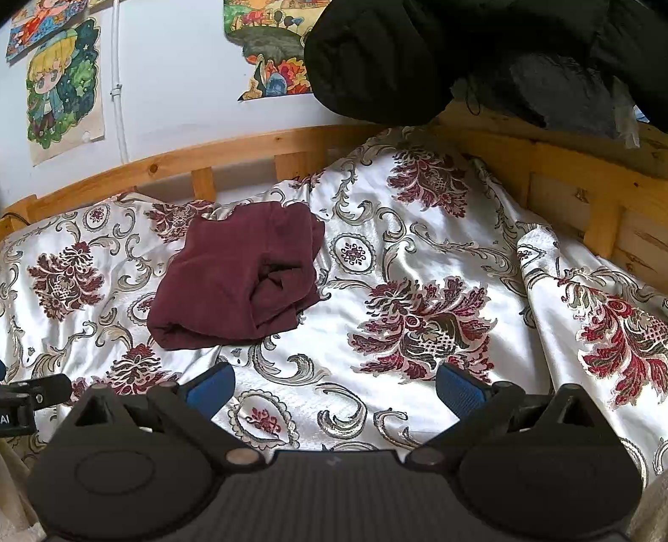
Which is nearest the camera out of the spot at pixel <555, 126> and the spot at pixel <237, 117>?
The spot at pixel <555, 126>.

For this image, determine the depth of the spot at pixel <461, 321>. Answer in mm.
304 mm.

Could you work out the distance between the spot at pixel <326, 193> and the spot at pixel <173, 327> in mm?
367 mm.

